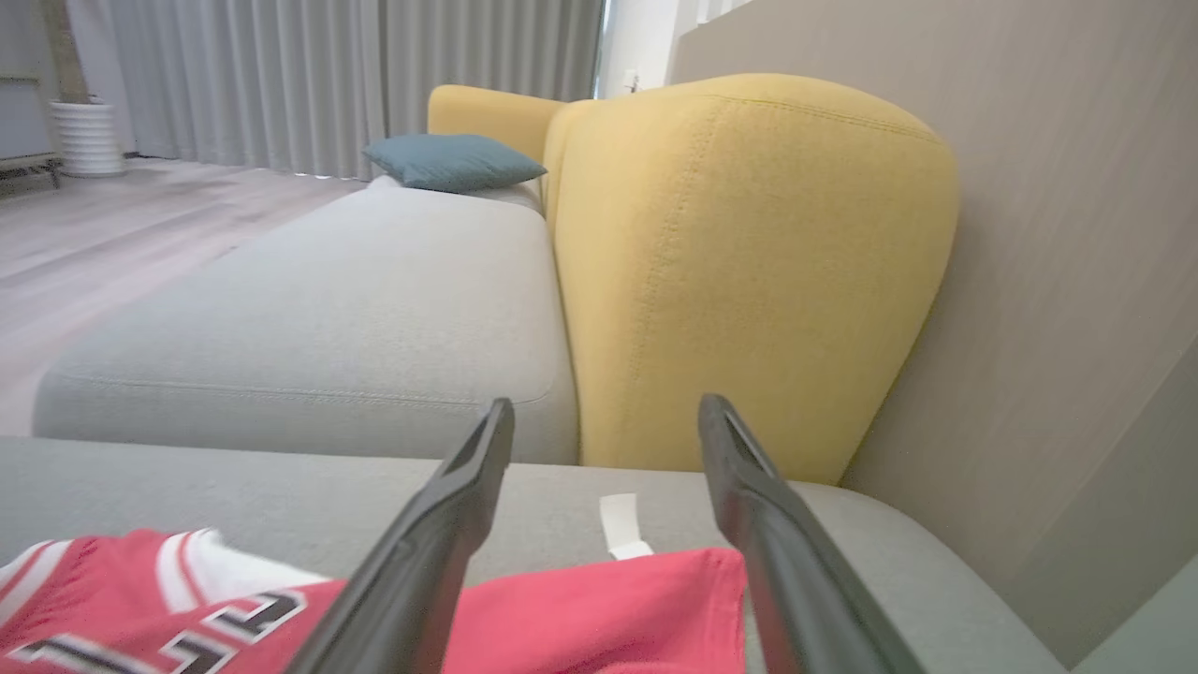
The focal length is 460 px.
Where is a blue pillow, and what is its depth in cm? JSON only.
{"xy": [468, 162], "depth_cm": 144.9}
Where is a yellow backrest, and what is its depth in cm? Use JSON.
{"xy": [751, 193], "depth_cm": 36.3}
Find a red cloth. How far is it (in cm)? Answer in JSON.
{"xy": [630, 616], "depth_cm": 21.8}
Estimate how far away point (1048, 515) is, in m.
0.353
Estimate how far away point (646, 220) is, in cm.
40.3
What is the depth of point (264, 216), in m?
2.130
